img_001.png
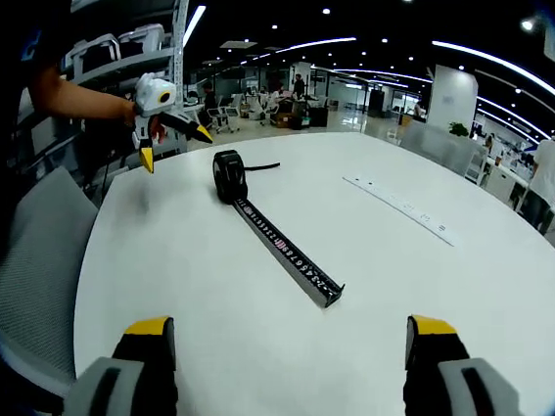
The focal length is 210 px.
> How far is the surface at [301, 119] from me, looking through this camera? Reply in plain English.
It's 4.587 m away.
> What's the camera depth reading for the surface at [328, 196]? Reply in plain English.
Roughly 0.399 m from the viewpoint.
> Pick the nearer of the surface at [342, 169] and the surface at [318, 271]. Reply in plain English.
The surface at [318, 271], by the look of it.
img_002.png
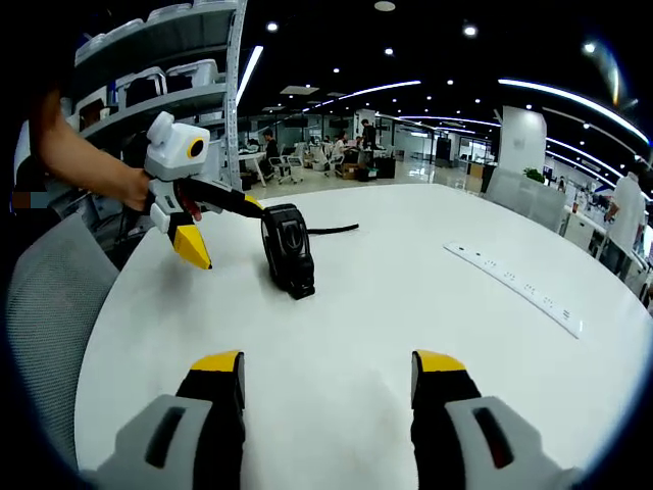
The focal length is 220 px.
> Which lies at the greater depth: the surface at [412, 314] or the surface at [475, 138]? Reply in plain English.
The surface at [475, 138] is more distant.
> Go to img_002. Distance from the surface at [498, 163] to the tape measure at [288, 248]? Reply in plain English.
They're about 5.957 m apart.
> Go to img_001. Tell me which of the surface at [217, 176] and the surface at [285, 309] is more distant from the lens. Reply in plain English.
It would be the surface at [217, 176].
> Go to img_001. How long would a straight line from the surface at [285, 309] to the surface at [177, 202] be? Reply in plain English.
Somewhere around 0.301 m.
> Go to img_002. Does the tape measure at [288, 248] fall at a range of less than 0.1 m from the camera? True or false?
False
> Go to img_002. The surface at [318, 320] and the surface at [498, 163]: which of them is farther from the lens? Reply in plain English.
That would be the surface at [498, 163].
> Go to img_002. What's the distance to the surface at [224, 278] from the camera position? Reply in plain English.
I'd estimate 0.264 m.
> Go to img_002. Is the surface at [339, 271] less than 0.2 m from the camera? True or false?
False
